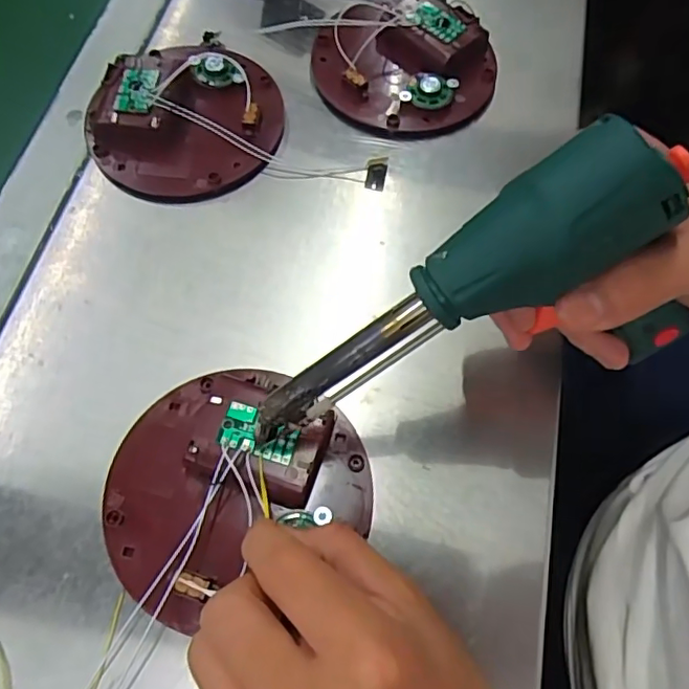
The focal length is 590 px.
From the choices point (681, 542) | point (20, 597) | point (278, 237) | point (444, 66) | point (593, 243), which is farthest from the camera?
point (444, 66)

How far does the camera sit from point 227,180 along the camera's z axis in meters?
0.36

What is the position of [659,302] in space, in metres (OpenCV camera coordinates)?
(0.110, -0.015, 0.207)

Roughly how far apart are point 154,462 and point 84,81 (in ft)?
0.89

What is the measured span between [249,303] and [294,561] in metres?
0.16

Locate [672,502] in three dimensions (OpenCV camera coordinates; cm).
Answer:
(17.9, 8.6, 32.3)

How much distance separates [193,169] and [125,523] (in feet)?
0.68

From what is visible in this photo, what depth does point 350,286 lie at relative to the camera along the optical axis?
13.16 inches

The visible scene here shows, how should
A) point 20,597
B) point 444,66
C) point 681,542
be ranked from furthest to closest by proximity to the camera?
point 444,66 → point 681,542 → point 20,597

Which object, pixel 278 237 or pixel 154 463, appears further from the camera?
pixel 278 237

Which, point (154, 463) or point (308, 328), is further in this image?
point (308, 328)

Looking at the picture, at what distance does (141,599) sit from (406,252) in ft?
0.73

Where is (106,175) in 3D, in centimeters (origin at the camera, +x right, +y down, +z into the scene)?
(-14.6, -10.4, 36.3)

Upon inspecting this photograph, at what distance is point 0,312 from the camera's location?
32.4cm

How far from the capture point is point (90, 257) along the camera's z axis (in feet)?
1.11

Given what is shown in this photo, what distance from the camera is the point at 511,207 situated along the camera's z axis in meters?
0.20

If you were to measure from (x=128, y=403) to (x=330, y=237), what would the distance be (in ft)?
0.48

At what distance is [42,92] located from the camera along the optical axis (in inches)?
36.32

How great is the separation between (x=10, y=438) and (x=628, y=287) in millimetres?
284

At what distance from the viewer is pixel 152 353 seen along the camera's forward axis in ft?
1.03

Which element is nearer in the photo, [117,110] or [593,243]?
[593,243]

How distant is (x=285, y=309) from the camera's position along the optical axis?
0.33m

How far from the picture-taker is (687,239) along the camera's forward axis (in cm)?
20.6
